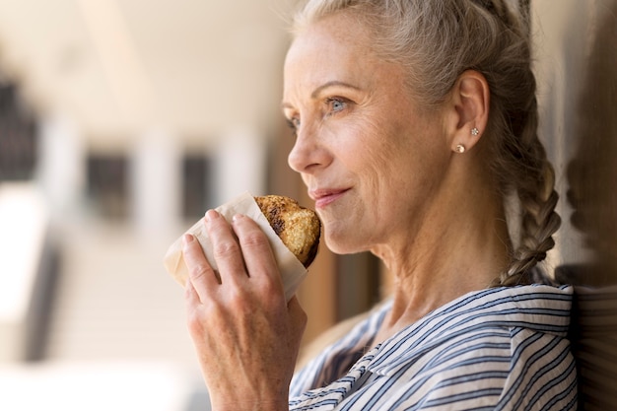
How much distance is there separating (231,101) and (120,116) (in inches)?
67.4

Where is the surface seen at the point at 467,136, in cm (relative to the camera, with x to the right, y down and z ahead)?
(28, -12, 148)

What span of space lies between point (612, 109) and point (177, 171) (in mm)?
11915

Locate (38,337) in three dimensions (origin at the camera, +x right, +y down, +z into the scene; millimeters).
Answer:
(-2630, 1289, 8117)

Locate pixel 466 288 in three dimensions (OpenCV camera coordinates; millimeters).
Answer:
(279, 146, 1469)

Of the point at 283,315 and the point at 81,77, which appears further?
the point at 81,77

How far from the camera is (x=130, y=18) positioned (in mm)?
10719

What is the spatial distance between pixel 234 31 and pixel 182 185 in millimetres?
2753

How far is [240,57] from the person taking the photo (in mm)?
12086

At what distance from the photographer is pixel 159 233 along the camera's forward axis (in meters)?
12.1

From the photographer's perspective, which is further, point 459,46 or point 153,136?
point 153,136

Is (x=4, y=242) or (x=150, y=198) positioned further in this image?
(x=150, y=198)

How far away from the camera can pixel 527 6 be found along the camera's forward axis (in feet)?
5.42

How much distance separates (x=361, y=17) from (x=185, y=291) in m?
0.58

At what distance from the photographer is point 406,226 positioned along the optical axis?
1.50 meters

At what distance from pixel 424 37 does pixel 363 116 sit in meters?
0.18

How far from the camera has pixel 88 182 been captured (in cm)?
1260

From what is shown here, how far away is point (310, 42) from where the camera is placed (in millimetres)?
1490

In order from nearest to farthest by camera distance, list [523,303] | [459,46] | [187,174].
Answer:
1. [523,303]
2. [459,46]
3. [187,174]

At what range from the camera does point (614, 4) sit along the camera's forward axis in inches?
43.9

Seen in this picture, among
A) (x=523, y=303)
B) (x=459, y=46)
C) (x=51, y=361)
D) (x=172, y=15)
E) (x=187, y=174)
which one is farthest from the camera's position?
(x=187, y=174)

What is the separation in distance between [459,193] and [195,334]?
1.84 ft

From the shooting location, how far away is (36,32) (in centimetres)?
1025
